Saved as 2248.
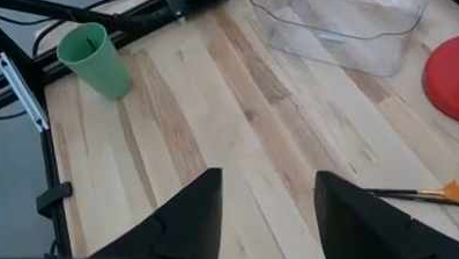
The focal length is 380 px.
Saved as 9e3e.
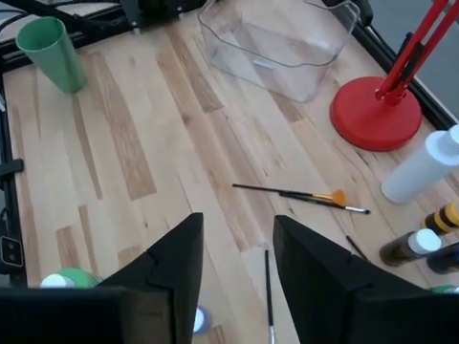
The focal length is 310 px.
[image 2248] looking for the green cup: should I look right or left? left
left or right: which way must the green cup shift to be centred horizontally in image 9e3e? right
